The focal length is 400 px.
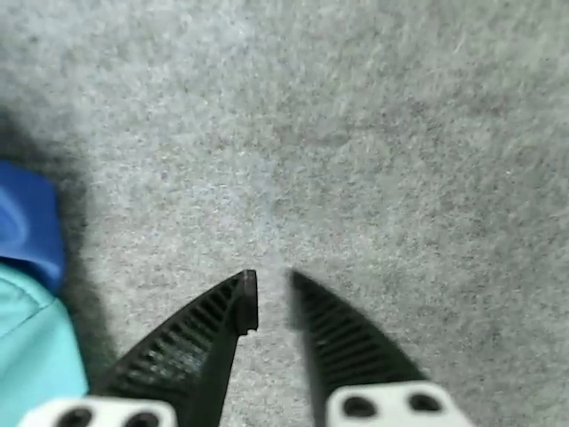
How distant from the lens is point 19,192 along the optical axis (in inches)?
4.69

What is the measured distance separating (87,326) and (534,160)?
0.17 m

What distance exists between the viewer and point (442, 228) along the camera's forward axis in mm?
147

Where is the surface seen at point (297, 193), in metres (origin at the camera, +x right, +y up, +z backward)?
(0.008, 0.006, -0.142)

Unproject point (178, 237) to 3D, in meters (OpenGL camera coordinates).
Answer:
(-0.035, -0.010, -0.147)

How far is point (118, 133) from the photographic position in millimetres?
134

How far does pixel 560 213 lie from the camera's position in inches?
5.71

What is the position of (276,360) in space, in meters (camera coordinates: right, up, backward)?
(0.000, -0.062, -0.166)

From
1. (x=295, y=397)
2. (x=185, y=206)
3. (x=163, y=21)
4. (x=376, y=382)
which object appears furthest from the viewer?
(x=295, y=397)

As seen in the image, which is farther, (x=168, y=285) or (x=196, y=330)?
(x=168, y=285)

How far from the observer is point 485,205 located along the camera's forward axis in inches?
5.66

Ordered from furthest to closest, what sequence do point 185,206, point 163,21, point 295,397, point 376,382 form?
point 295,397, point 185,206, point 163,21, point 376,382

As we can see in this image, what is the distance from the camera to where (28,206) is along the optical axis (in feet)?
0.40

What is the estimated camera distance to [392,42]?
12.4 centimetres

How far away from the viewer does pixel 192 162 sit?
0.452 ft

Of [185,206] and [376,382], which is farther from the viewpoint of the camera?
[185,206]

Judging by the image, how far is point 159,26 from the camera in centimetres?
12.2

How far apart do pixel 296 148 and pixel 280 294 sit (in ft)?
0.19

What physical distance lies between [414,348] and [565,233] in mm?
71

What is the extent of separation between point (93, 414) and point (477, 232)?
0.436 feet

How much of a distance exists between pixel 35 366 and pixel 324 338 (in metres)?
0.11

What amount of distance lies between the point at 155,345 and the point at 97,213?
0.225 ft
